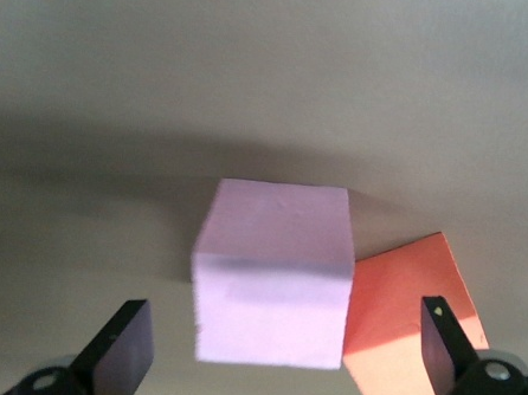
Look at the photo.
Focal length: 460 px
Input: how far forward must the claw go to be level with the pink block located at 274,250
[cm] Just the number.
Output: 1.9
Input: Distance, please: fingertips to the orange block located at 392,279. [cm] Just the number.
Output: 7.7
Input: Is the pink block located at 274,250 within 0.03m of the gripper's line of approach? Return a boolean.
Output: true
